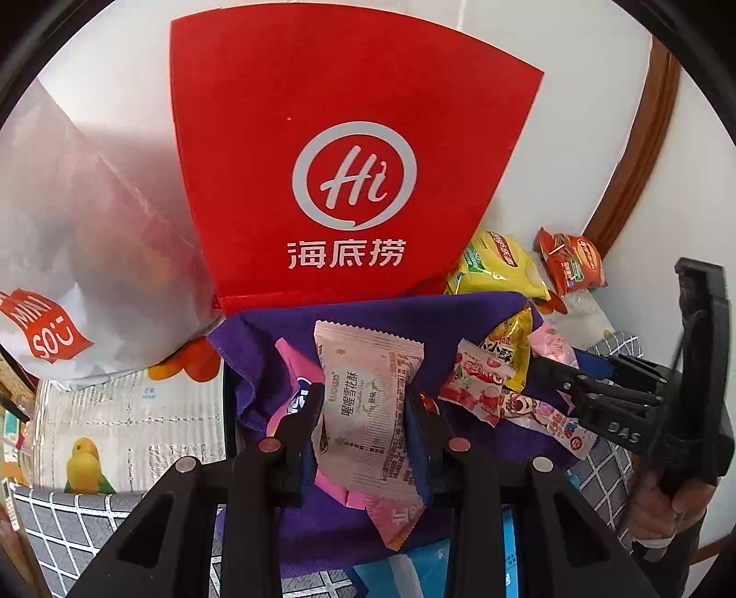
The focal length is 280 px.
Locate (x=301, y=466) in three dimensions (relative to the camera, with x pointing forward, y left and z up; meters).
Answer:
(0.068, 0.016, -0.040)

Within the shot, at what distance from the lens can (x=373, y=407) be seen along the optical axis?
0.340 ft

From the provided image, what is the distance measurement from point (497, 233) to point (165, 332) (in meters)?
0.47

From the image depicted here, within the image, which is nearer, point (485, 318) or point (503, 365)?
point (503, 365)

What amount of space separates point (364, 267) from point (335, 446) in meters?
0.17

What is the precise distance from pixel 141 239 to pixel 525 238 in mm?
542

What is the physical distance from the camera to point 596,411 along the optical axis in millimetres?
107

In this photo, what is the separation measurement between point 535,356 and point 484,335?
0.399 feet

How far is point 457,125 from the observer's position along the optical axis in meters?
0.14

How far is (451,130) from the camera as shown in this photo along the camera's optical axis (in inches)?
5.78

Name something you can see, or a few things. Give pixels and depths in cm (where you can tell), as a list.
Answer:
- pale pink snowflake-crisp packet (368,405): 10.3 cm
- tall red paper bag (349,161): 15.8 cm
- purple felt basket (368,313): 26.5 cm
- white Miniso bag (69,275)

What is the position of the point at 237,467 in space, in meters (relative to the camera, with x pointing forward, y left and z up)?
(0.062, 0.033, -0.039)

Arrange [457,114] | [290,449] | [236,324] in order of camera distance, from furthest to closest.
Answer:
[236,324] > [457,114] > [290,449]

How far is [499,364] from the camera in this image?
255 millimetres

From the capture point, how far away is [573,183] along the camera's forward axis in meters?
0.36

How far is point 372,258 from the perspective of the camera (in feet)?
0.75

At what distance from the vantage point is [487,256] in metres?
0.33

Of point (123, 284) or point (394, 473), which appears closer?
point (394, 473)
